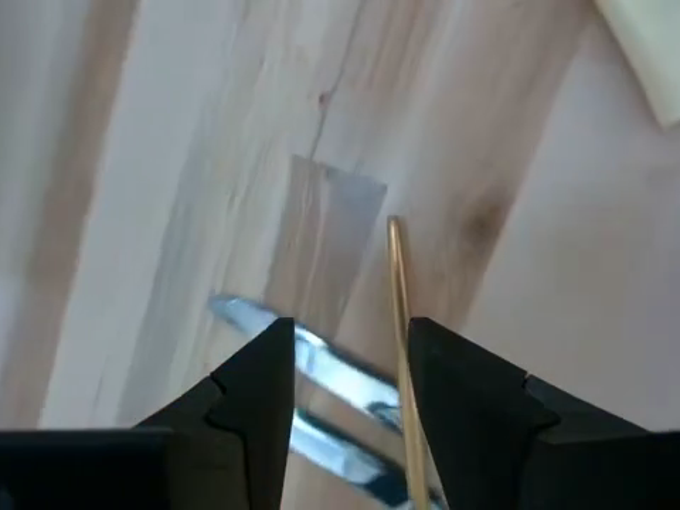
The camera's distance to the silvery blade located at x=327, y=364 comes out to 186 millimeters.
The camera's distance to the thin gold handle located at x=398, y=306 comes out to 178 millimeters.
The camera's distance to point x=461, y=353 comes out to 87 millimeters.
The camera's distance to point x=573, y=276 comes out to 163 millimeters.
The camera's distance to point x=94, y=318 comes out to 213 millimeters.
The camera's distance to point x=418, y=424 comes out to 179 millimeters.
